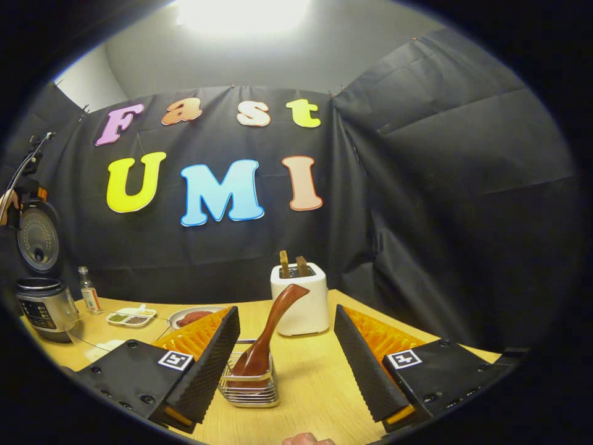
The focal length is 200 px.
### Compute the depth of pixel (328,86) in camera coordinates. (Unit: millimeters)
About 1161 mm.

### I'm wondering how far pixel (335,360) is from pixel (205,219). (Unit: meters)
About 0.705 m.

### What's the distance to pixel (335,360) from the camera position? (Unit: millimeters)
About 274 mm.

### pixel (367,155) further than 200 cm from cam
No.

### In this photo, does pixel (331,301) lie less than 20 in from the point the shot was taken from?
No.

